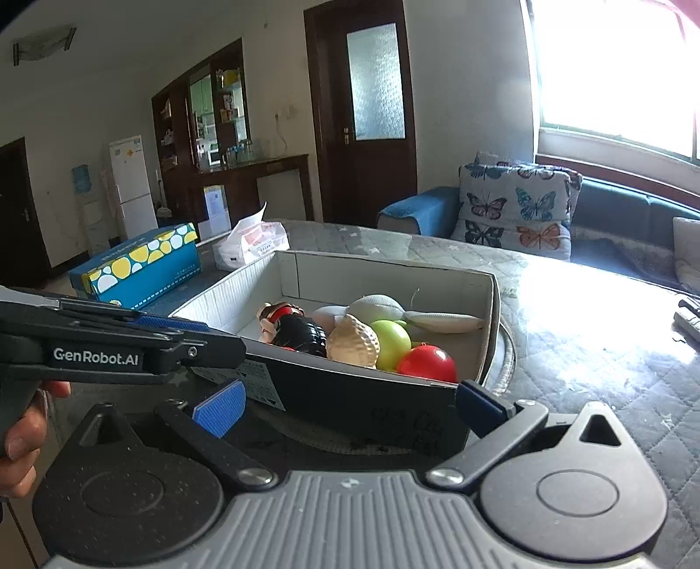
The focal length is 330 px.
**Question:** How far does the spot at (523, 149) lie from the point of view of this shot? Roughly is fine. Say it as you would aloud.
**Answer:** One hundred fifty-six centimetres

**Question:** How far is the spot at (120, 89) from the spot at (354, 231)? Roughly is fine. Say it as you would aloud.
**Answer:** Four hundred seventy-eight centimetres

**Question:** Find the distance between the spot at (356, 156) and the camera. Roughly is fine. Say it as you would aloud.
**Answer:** Two hundred forty-four centimetres

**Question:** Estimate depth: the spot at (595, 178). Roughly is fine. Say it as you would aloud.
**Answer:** One hundred fifty-three centimetres

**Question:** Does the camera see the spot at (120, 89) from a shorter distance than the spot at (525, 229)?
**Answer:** No

